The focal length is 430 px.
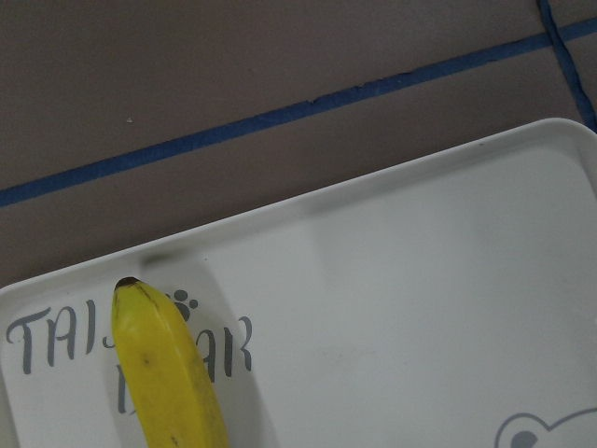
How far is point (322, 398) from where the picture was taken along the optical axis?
24.1cm

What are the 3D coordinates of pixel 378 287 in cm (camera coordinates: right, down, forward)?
(4.6, 3.5, 25.1)

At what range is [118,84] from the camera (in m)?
0.263

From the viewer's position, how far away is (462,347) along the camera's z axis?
0.248m

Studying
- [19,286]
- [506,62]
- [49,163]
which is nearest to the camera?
[19,286]

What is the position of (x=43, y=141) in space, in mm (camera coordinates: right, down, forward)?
(-151, -50, 256)

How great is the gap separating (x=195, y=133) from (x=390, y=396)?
0.621ft

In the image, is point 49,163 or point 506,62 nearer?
point 49,163

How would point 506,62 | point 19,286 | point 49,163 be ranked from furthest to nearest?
point 506,62 > point 49,163 > point 19,286

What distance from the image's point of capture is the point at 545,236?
10.20 inches

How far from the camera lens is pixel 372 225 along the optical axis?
25.6 cm

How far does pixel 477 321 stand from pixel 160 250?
186 millimetres

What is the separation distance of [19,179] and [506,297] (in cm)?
29.3

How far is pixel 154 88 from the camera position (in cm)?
26.3

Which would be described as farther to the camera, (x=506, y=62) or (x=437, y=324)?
(x=506, y=62)

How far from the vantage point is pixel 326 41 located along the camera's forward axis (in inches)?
10.73

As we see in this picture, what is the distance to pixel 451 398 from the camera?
9.62 inches

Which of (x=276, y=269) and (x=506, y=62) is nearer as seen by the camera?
(x=276, y=269)

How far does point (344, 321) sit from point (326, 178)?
8.4 centimetres

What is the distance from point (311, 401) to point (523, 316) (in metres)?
0.132

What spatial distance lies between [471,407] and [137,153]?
0.242 meters

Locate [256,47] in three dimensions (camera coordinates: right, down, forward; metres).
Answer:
(-0.027, -0.112, 0.270)

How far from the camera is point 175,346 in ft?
0.695
